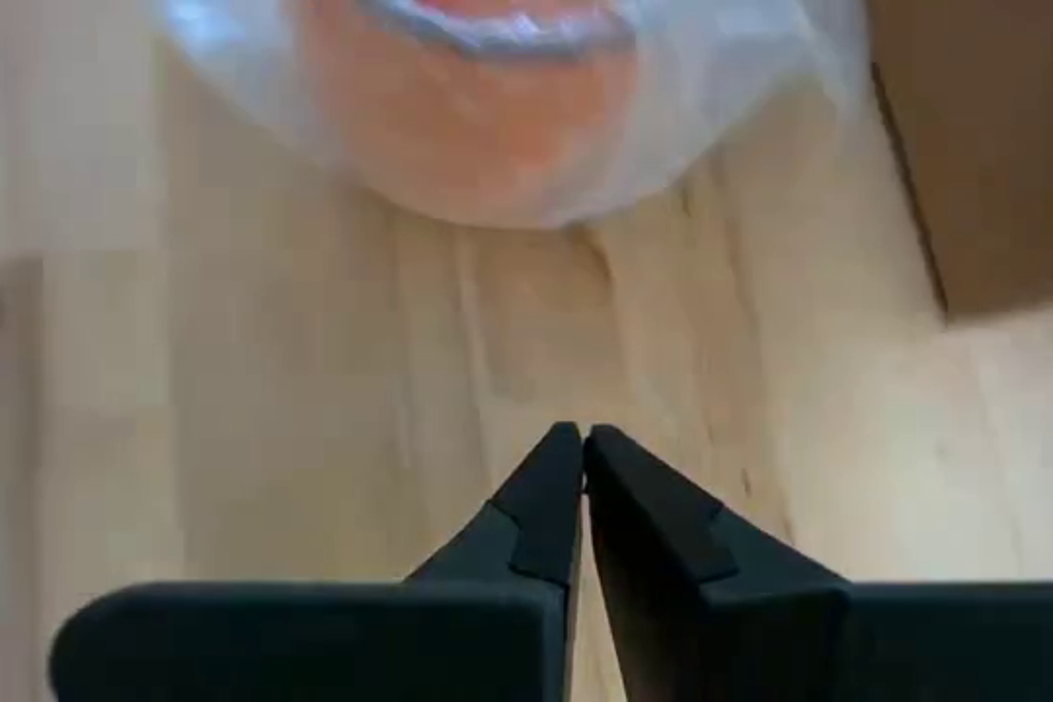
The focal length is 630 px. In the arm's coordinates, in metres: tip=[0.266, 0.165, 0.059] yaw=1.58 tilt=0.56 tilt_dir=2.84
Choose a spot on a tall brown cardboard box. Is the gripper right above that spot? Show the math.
Tall brown cardboard box: at (1020, 78)
Going straight down, the gripper lands at: (520, 459)
Error right in the picture ≈ 0.171 m
Error up in the picture ≈ 0.132 m
Picture right, in the arm's axes = (cos(yaw), sin(yaw)) = (cos(1.58), sin(1.58)) = (-0.009, 1.000)
Picture up, in the arm's axes = (-sin(yaw), cos(yaw)) = (-1.000, -0.009)
Move = error right × picture right + error up × picture up = 0.171 × (-0.009, 1.000) + 0.132 × (-1.000, -0.009) = (-0.134, 0.170) m
New position = tip + move = (0.266, 0.165) + (-0.134, 0.170) = (0.132, 0.335) m
Length of the move = √((-0.134)² + 0.170²) = 0.216 m
Lined up (within 0.02 m)? 0.216 ≥ 0.02, so no
